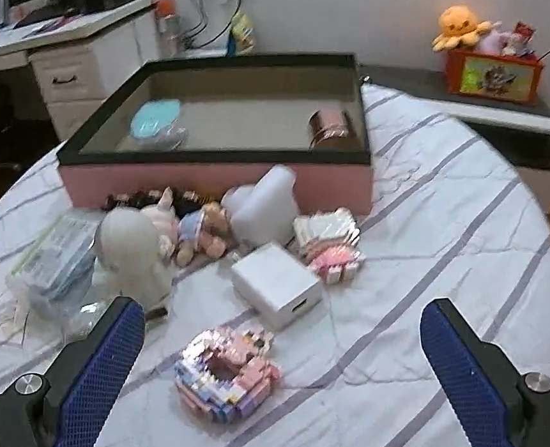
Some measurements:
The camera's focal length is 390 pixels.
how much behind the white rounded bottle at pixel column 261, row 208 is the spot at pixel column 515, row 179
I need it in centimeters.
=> 6.4
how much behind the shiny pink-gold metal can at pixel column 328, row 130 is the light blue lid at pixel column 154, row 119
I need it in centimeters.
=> 5.7
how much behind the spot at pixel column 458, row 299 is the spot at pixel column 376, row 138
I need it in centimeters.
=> 15.8
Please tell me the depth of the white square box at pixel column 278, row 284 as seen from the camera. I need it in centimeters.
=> 24.7
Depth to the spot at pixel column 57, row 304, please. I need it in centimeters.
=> 23.4
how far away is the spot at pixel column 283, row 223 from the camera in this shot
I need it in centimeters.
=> 28.1
